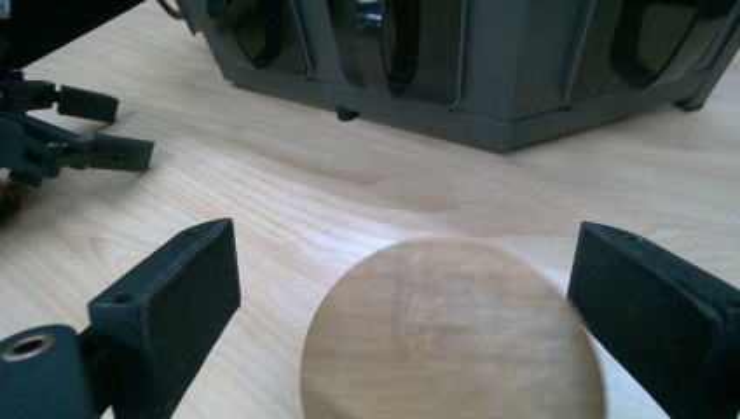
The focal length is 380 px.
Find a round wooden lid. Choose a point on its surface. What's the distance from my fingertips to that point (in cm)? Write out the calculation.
Where the fingertips would meet: pixel (399, 231), depth ~ 11.2 cm
Round wooden lid: pixel (454, 334), depth ~ 9.2 cm
Ahead = object depth - fingertip depth = 9.2 - 11.2 = -2.0 cm
Right of the fingertips ~ 1.2 cm
Down from the fingertips ~ 2.4 cm
Distance = sqrt(ahead**2 + right**2 + down**2) = sqrt((-2.0)**2 + 1.2**2 + 2.4**2) = 3.3 cm
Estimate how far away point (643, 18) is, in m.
0.18
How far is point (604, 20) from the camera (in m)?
0.18
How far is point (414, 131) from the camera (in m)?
0.27
